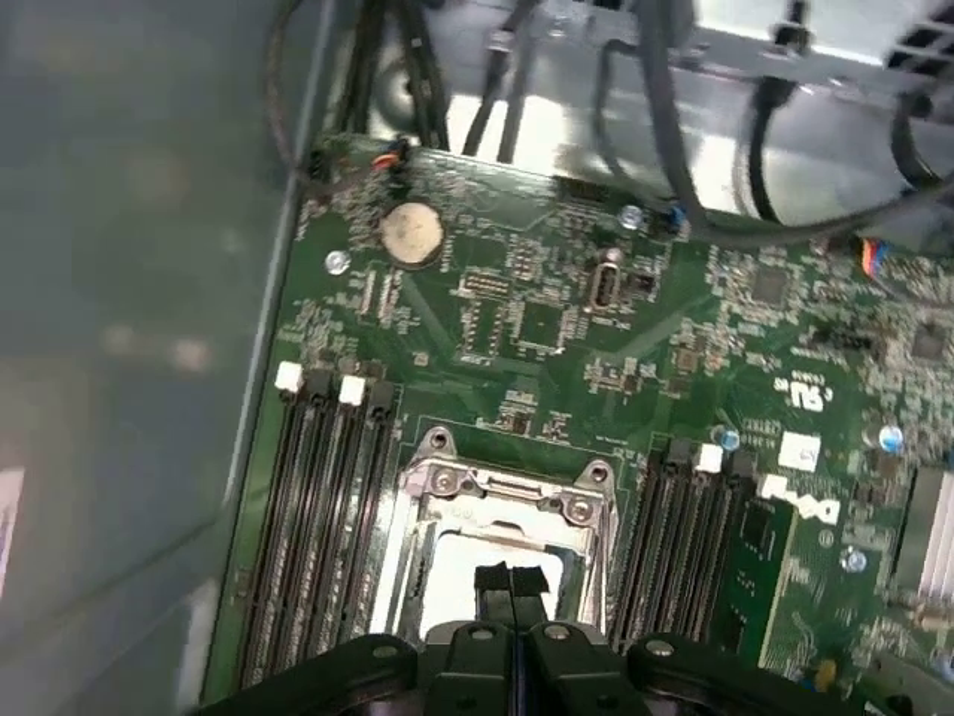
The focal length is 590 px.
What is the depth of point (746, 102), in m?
0.216
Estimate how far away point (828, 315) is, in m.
0.203
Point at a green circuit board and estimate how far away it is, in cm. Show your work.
Position in the image: (777, 346)
Edge pixels: (275, 334), (909, 482)
Span in pixels = sqrt((909 - 275)^2 + (482 - 334)^2) = 651 px
Actual span ≈ 22.7 cm
Distance = focal length * actual span / span in pixels = 590 * 22.7 / 651 = 20.6 cm
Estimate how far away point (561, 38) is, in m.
0.213
